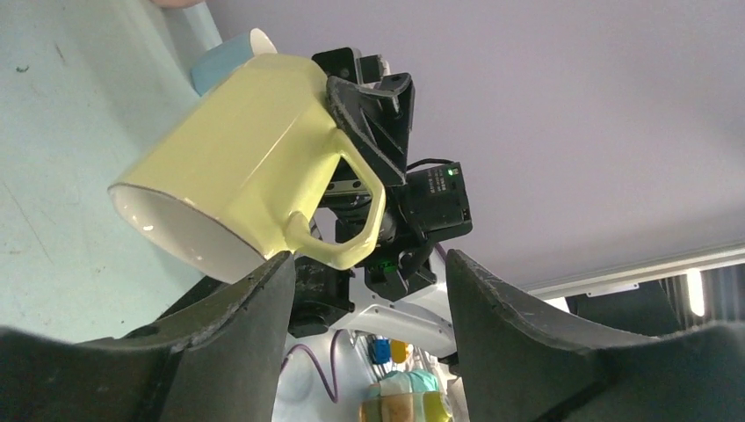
What's the depth of the lime cup at (245, 158) in this frame?
=> around 6.1 inches
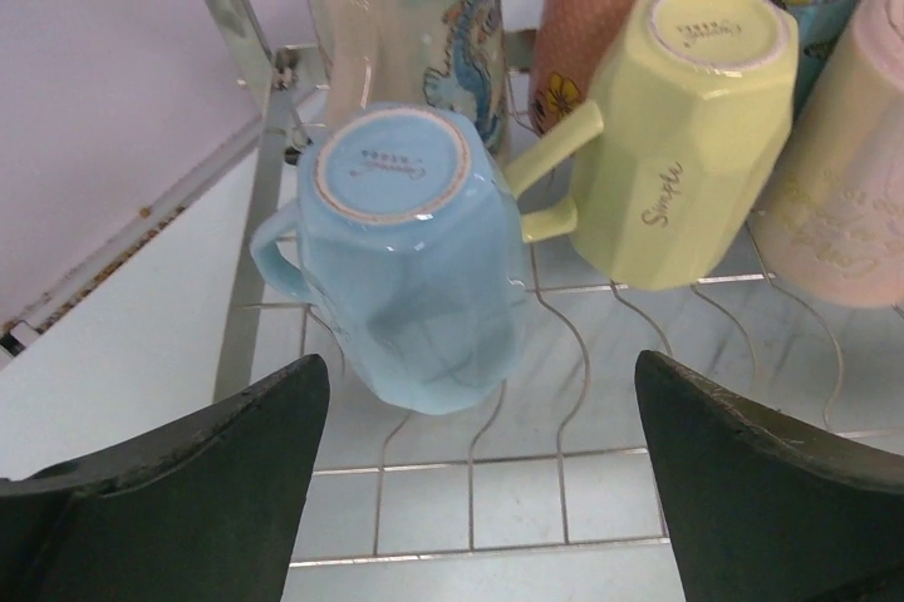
What's the depth of the patterned beige mug at (412, 55) in this frame?
=> around 8.3 inches
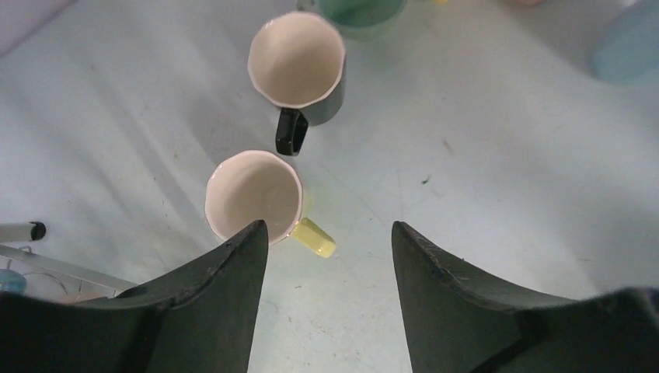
What's the depth of the upright glossy lime-yellow ceramic mug at (253, 196) in this frame?
=> around 11.9 inches
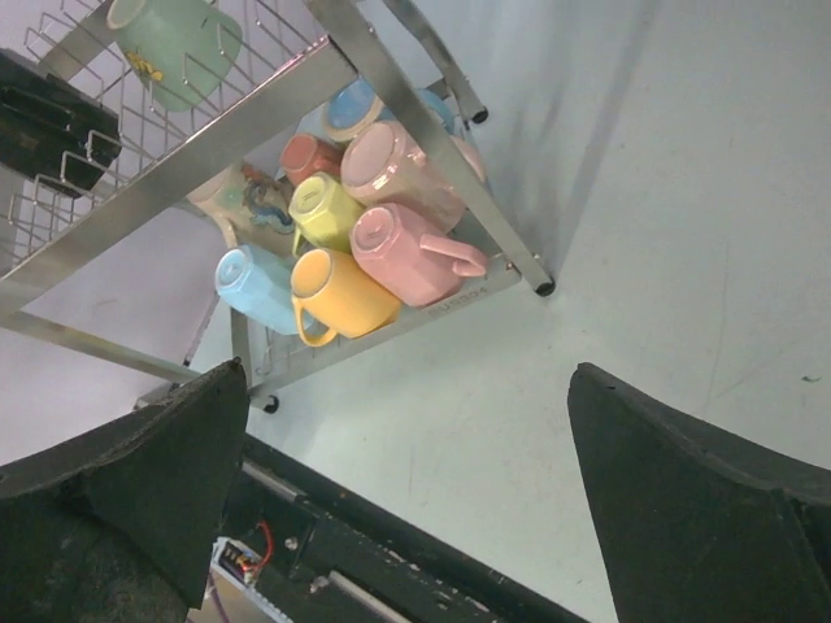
What's the depth of the black cup at (13, 110) in this frame?
=> around 15.5 inches
